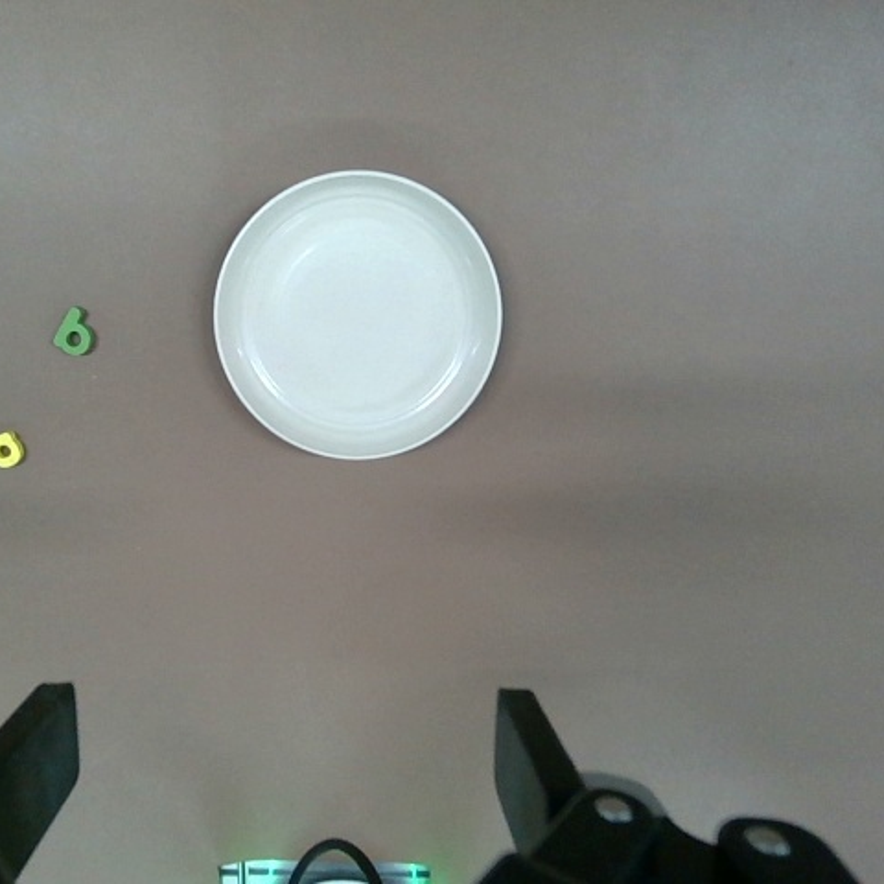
Question for the scene: gripper goes 10 inches ahead in its facing direction — is the plate at (358, 312) still beyond it? Return a boolean. true
Gripper needs to face the plate at (358, 312). What's the shift across and up/down, in inches? 1.1 right and 4.5 up
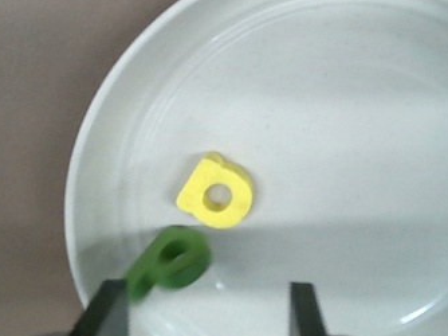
Question for the scene: gripper goes 2 inches ahead in its facing direction — is the plate at (431, 127) still beyond it? Return a boolean. false
Gripper needs to face the plate at (431, 127). What's the shift across and up/down, in inches? 3.1 right and 2.1 up
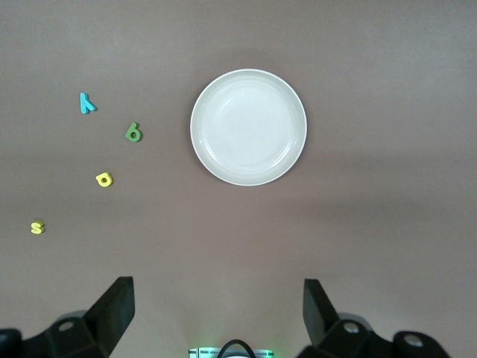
Question for the scene: gripper goes 20 inches ahead in its facing direction — is the plate at (249, 117) still beyond it? Return a boolean. false
Gripper needs to face the plate at (249, 117). What's the shift across and up/down, in inches? 1.2 right and 5.1 up
